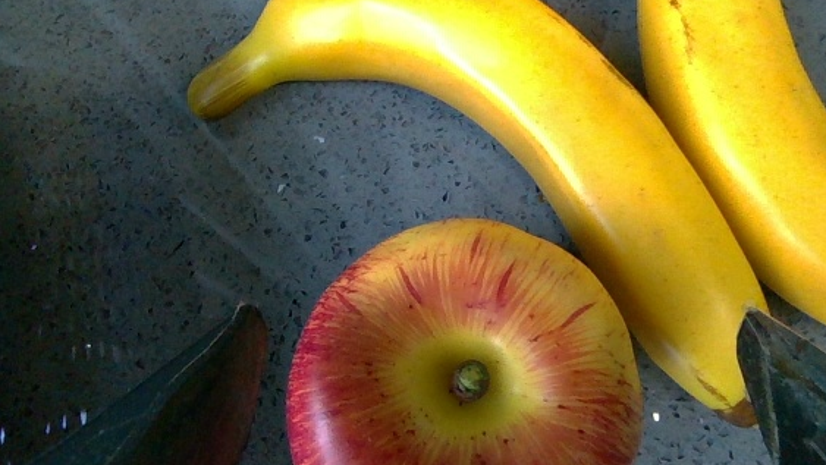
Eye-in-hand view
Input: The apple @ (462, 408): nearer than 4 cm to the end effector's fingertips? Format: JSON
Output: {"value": true}
